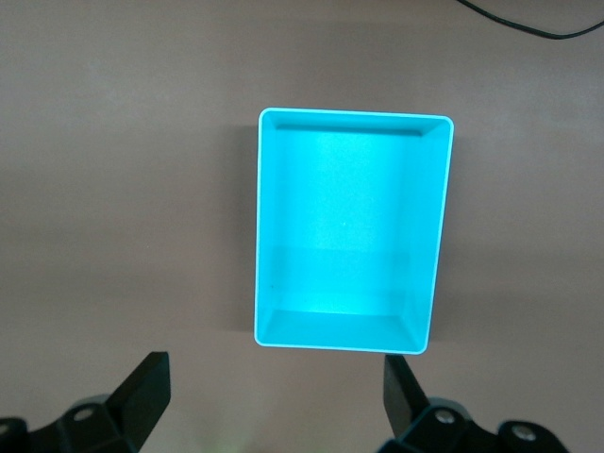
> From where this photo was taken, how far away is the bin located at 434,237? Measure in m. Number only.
0.473
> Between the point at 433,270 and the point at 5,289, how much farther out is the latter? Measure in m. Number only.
0.122
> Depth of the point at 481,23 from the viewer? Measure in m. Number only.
0.508
